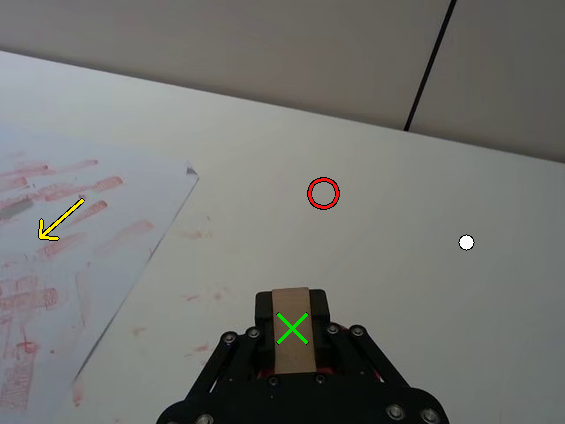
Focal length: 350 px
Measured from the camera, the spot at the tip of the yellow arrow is 23.5 centimeters away.
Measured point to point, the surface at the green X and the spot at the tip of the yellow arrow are 19.5 centimeters apart.
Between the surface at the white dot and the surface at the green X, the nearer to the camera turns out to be the surface at the green X.
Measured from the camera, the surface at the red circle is 28.8 centimeters away.
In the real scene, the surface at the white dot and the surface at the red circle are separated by 11.8 centimeters, point to point.
